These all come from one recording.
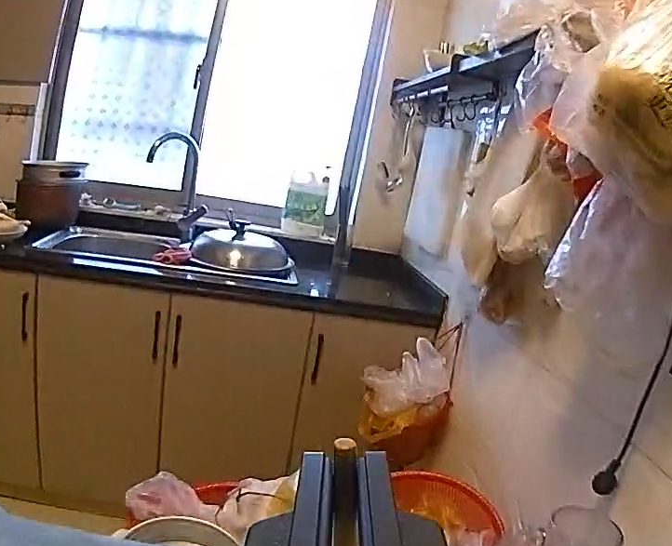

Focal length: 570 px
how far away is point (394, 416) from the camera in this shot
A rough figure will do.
around 4 ft
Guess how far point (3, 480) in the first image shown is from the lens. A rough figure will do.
around 5 ft
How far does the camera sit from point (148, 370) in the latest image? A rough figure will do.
around 5 ft
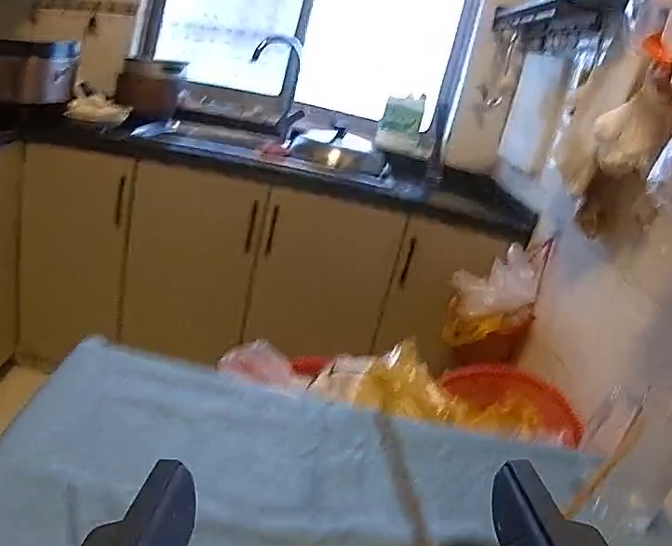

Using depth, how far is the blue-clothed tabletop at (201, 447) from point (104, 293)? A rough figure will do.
around 4 ft
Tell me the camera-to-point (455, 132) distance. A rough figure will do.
around 6 ft
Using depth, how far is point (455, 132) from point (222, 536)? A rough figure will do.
around 6 ft
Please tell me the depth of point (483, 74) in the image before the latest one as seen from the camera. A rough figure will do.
around 4 ft
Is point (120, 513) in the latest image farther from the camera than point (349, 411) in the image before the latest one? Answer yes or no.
no
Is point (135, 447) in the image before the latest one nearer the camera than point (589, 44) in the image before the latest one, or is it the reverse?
point (589, 44) in the image before the latest one
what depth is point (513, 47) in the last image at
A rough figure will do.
around 6 ft
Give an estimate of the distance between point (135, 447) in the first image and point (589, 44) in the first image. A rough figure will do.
around 5 ft
